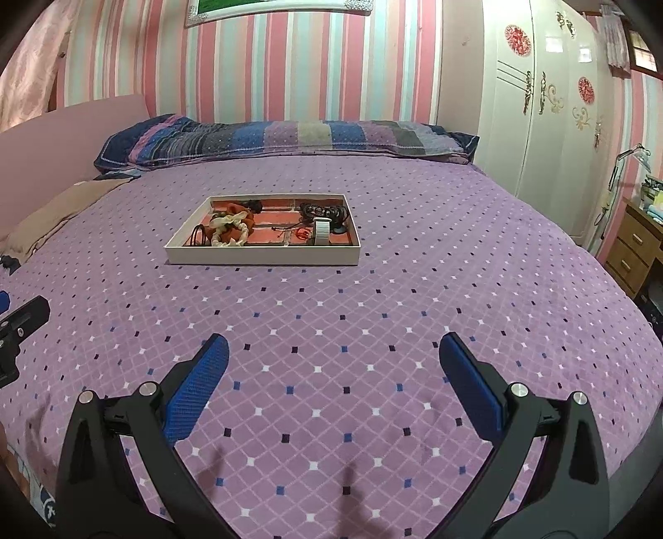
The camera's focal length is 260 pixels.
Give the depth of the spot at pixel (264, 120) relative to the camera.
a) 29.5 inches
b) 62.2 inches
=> b
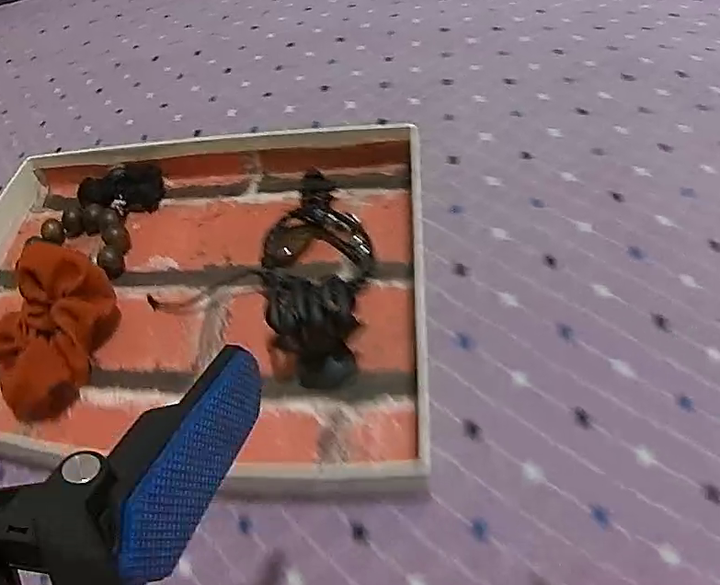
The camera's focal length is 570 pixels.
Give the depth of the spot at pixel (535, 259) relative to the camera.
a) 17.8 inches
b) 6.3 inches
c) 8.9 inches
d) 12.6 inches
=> d
